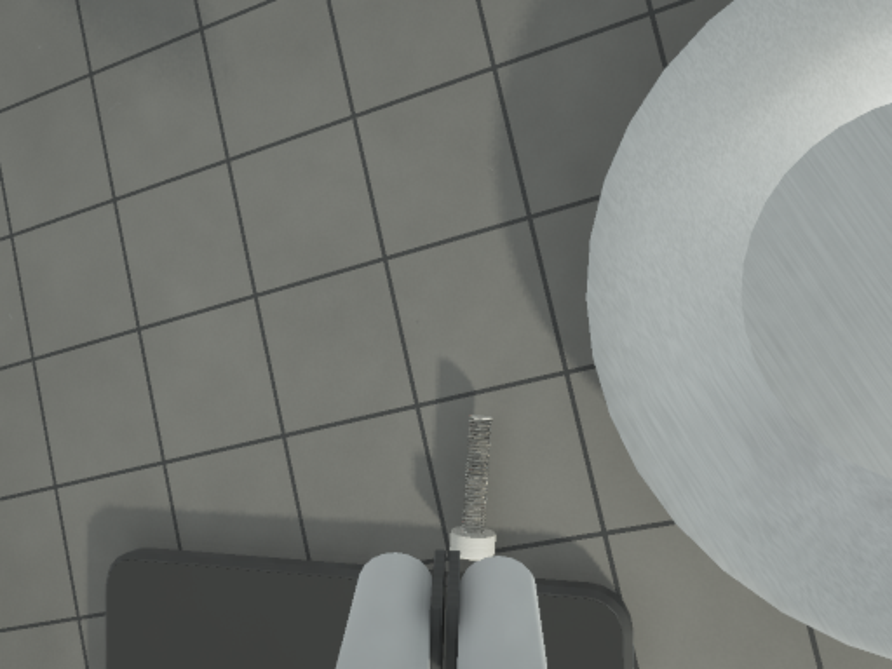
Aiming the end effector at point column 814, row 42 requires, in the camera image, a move up.
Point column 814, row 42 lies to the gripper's right.
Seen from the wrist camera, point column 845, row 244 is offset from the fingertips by 3 inches to the right.
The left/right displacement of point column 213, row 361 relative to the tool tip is 3 inches to the left.
